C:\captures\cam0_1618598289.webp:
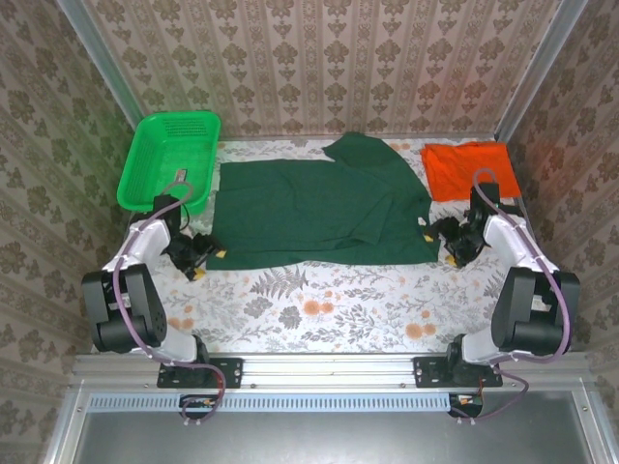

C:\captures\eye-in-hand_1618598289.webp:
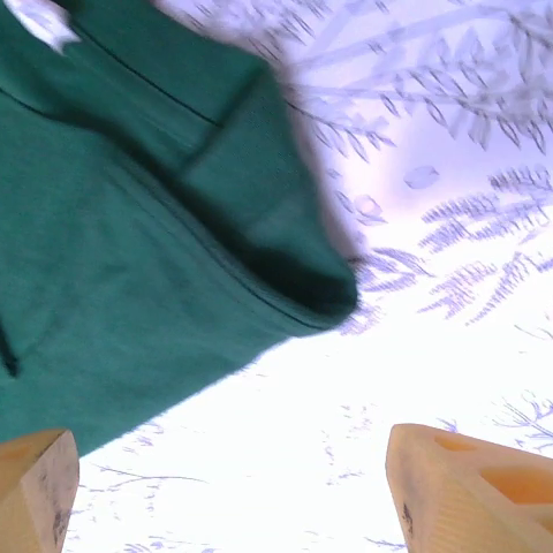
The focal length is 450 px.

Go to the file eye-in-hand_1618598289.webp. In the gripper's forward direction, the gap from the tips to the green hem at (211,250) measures 65 mm.
